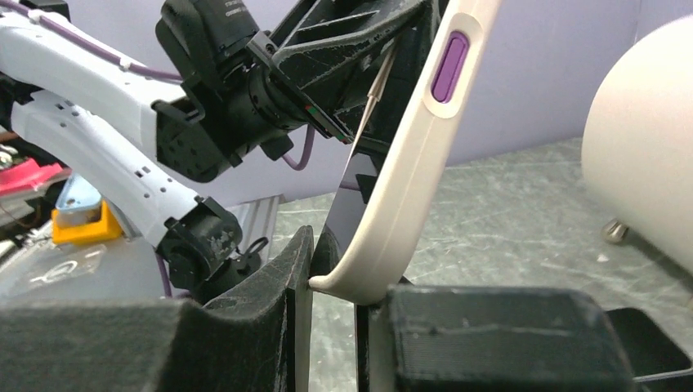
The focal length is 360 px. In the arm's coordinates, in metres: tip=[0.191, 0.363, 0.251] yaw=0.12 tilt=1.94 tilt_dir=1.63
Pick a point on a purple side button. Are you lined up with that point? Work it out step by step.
Purple side button: at (446, 79)
Spot straight below the gripper: below the picture
Error right in the picture: about 0.039 m
Error up in the picture: about -0.044 m (measured parallel to the ground, though from here the point appears above the landing spot)
Picture right, in the arm's axes = (cos(yaw), sin(yaw)) = (cos(0.12), sin(0.12)) = (0.993, 0.120)
Picture up, in the arm's axes = (-sin(yaw), cos(yaw)) = (-0.120, 0.993)
Move = error right * picture right + error up * picture up = 0.039 * (0.993, 0.120) + (-0.044) * (-0.120, 0.993) = (0.044, -0.039) m
New position = tip + move = (0.191, 0.363) + (0.044, -0.039) = (0.235, 0.324) m
Distance to move = sqrt(0.044^2 + (-0.039)^2) = 0.059 m
Lined up (within 0.02 m)? 0.059 >= 0.02, so no
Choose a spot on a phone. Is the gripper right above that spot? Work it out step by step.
Phone: at (381, 204)
Spot straight below the gripper: below the picture
Error right in the picture: about 0.021 m
Error up in the picture: about -0.062 m (measured parallel to the ground, though from here the point appears above the landing spot)
Picture right, in the arm's axes = (cos(yaw), sin(yaw)) = (cos(0.12), sin(0.12)) = (0.993, 0.120)
Picture up, in the arm's axes = (-sin(yaw), cos(yaw)) = (-0.120, 0.993)
Move = error right * picture right + error up * picture up = 0.021 * (0.993, 0.120) + (-0.062) * (-0.120, 0.993) = (0.028, -0.059) m
New position = tip + move = (0.191, 0.363) + (0.028, -0.059) = (0.219, 0.304) m
Distance to move = sqrt(0.028^2 + (-0.059)^2) = 0.065 m
Lined up (within 0.02 m)? 0.065 >= 0.02, so no
